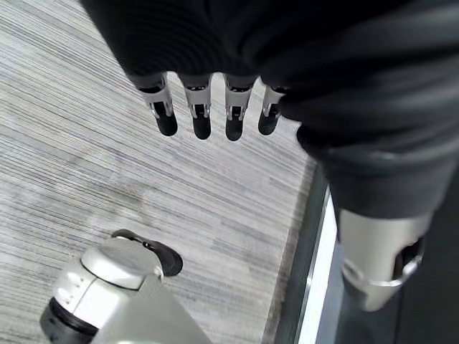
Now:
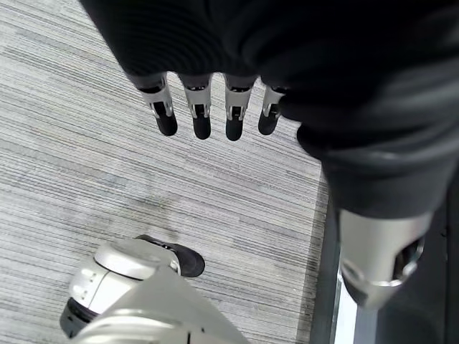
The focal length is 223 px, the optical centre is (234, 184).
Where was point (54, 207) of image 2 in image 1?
[30, 193]
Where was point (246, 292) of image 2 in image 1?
[220, 292]
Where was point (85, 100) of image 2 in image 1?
[73, 82]
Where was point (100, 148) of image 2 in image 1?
[86, 136]
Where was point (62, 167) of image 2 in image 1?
[42, 151]
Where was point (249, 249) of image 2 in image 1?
[228, 251]
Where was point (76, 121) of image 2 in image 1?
[60, 103]
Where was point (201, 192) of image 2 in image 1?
[186, 191]
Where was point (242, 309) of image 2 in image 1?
[215, 308]
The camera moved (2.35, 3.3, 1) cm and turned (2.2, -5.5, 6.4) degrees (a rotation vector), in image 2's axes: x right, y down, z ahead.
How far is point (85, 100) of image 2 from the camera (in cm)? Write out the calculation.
In image 1: (73, 82)
Lens distortion: small
With the camera's turn undone = (73, 82) rotated by (-2.2, 5.5, -6.4) degrees = (97, 114)
Disparity in y = 114 - 100 = 14 px
Pixels from centre = 114 - 184 = -70 px
Depth = (focal length * move down - pixels from centre * move ahead) / disparity = (223 * 3.3 - (-70) * 1) / 14 = (735.9 - (-70)) / 14 = 805.9 / 14 = 57.6 cm
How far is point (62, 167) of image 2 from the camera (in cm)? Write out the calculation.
In image 1: (42, 151)
Lens distortion: small
With the camera's turn undone = (42, 151) rotated by (-2.2, 5.5, -6.4) degrees = (75, 181)
Disparity in y = 181 - 167 = 14 px
Pixels from centre = 181 - 184 = -3 px
Depth = (focal length * move down - pixels from centre * move ahead) / disparity = (223 * 3.3 - (-3) * 1) / 14 = (735.9 - (-3)) / 14 = 738.9 / 14 = 52.8 cm
